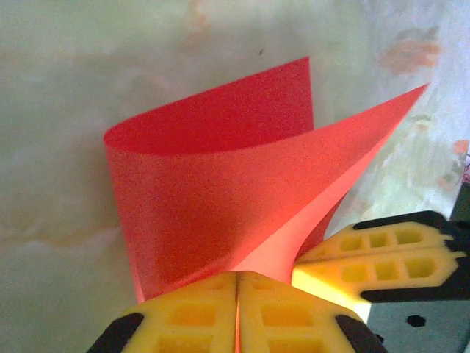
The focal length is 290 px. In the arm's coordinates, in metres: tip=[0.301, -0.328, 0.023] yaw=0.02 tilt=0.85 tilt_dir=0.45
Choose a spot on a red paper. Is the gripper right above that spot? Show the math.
Red paper: pixel (225, 176)
Where the gripper would land: (227, 261)
Error right in the image ≈ -0.001 m
Error up in the image ≈ 0.029 m
Image right, in the arm's axes = (cos(yaw), sin(yaw)) = (cos(0.02), sin(0.02)) = (1.000, 0.020)
Image up, in the arm's axes = (-sin(yaw), cos(yaw)) = (-0.020, 1.000)
Move = error right × image right + error up × image up = -0.001 × (1.000, 0.020) + 0.029 × (-0.020, 1.000) = (-0.002, 0.029) m
Target = tip + move = (0.301, -0.328) + (-0.002, 0.029) = (0.299, -0.299) m
Length of the move = √((-0.002)² + 0.029²) = 0.029 m
Lined up (within 0.02 m)? 0.029 ≥ 0.02, so no
